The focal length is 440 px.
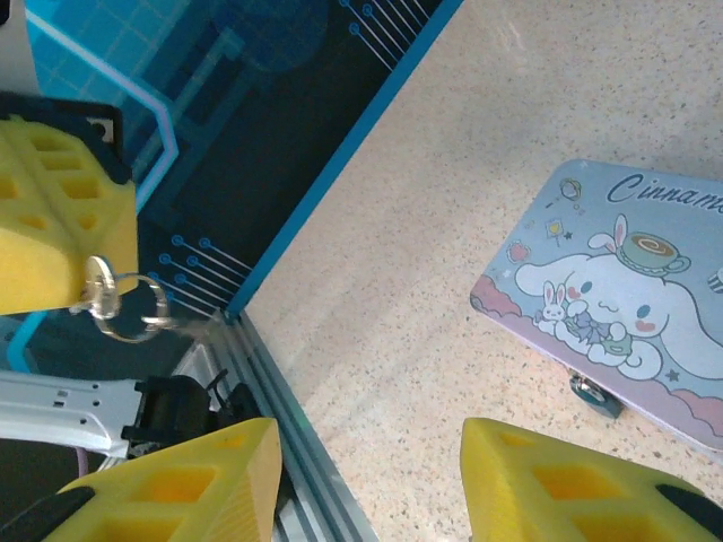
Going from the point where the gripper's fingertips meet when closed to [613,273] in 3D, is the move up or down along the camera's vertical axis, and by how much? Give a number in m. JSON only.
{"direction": "up", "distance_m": 0.036}

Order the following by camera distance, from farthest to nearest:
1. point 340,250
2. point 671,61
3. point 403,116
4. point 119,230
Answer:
point 403,116 > point 340,250 > point 671,61 > point 119,230

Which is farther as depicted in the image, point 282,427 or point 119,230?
point 282,427

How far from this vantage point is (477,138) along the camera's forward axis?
51.6 centimetres

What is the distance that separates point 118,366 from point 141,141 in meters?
0.374

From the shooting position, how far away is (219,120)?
0.677 m

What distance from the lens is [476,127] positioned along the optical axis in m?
0.526

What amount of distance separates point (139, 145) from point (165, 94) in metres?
0.082

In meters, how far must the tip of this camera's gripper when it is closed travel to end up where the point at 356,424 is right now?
0.363

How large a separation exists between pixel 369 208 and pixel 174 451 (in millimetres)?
543

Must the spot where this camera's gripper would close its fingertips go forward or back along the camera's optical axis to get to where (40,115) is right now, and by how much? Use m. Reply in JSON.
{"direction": "forward", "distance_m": 0.042}

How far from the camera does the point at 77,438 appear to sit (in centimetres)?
39.9

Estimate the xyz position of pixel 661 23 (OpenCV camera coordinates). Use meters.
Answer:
(0.279, -0.236, 0.409)

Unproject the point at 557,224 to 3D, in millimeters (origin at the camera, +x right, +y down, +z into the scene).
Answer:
(131, -35, 296)

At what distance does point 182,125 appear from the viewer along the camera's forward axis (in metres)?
0.657

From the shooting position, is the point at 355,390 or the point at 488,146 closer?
the point at 355,390

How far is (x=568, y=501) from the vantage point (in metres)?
0.060

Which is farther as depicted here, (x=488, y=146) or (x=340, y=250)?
(x=340, y=250)

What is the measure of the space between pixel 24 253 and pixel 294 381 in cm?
46.0

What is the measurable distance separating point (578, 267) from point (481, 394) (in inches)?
5.51

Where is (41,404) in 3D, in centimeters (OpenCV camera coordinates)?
(-28.8, 11.6, 39.1)

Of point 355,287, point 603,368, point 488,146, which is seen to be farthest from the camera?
point 355,287

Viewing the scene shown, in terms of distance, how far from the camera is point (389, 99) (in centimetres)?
73.3

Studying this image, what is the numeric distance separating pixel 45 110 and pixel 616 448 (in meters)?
0.338

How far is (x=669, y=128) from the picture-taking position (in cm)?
35.4

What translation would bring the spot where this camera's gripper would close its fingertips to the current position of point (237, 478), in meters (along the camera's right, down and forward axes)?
(-0.021, -0.003, -0.026)

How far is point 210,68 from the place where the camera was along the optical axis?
64.6 cm
